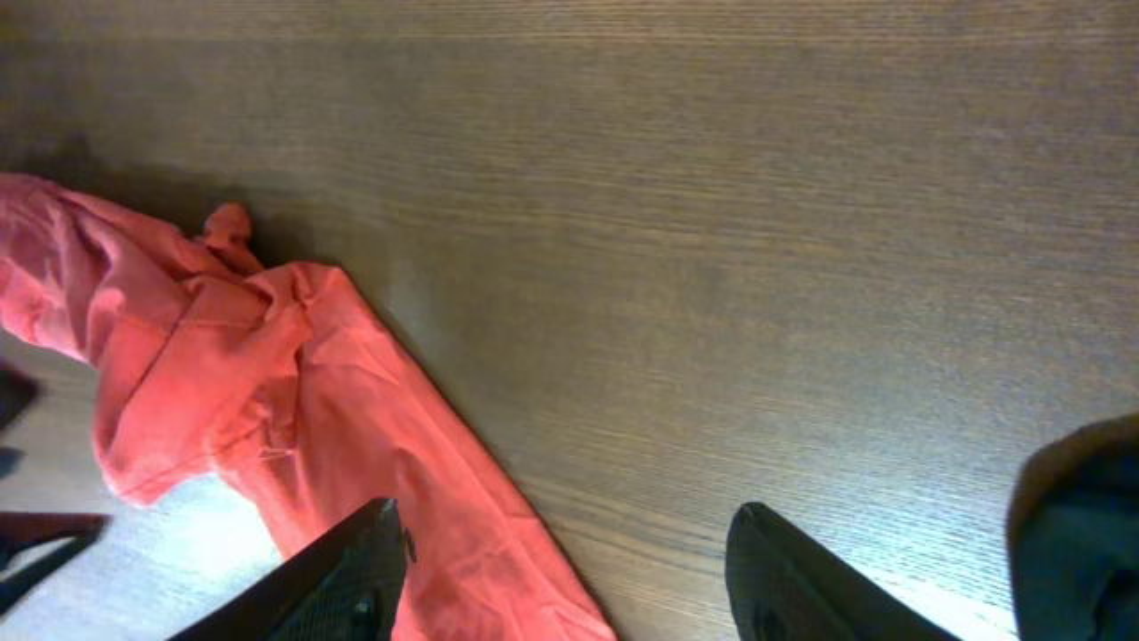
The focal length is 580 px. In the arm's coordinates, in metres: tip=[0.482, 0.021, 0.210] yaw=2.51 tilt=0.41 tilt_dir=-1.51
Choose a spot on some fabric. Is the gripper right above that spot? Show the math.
Fabric: pixel (267, 390)
Spot straight below the gripper: (679, 340)
Error right in the picture: about -0.233 m
Error up in the picture: about -0.035 m
Picture right, in the arm's axes = (cos(yaw), sin(yaw)) = (cos(2.51), sin(2.51)) = (-0.807, 0.590)
Picture up, in the arm's axes = (-sin(yaw), cos(yaw)) = (-0.590, -0.807)
Move = error right * picture right + error up * picture up = -0.233 * (-0.807, 0.590) + (-0.035) * (-0.590, -0.807) = (0.209, -0.109) m
New position = tip + move = (0.482, 0.021) + (0.209, -0.109) = (0.691, -0.088) m
Length of the move = sqrt(0.209^2 + (-0.109)^2) = 0.236 m
Lined up (within 0.02 m)? 0.236 >= 0.02, so no
